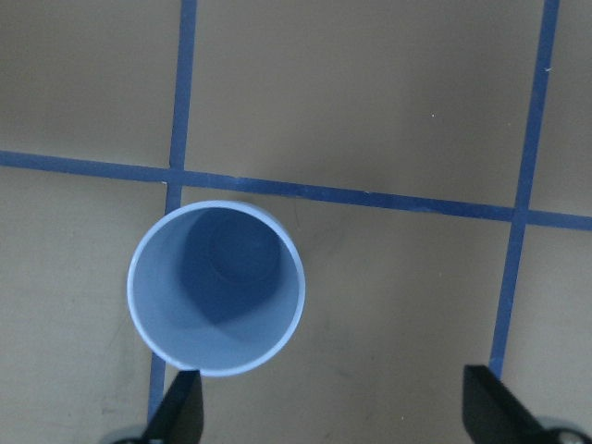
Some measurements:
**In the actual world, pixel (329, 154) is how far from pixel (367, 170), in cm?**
2.8 cm.

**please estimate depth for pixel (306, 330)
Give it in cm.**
29.8 cm.

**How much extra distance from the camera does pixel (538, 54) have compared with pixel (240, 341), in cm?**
6.2 cm.

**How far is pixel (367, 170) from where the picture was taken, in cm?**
28.7 cm.

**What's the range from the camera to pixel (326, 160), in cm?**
28.6 cm.

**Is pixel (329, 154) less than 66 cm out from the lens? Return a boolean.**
True

